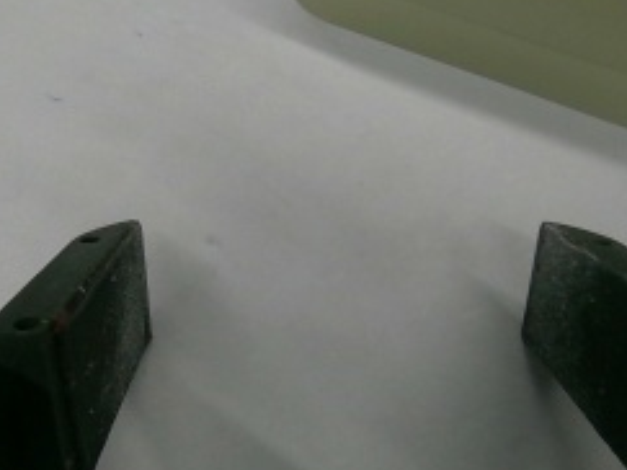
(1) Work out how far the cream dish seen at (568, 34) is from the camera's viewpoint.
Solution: I'd say 11.9 centimeters.
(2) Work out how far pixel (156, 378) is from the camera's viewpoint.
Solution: I'd say 9.9 centimeters.
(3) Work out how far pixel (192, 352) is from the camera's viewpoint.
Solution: I'd say 10.2 centimeters.
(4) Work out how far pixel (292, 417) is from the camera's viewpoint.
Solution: I'd say 9.7 centimeters.
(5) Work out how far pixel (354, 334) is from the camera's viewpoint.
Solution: I'd say 10.5 centimeters.
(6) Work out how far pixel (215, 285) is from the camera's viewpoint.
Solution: I'd say 10.8 centimeters.
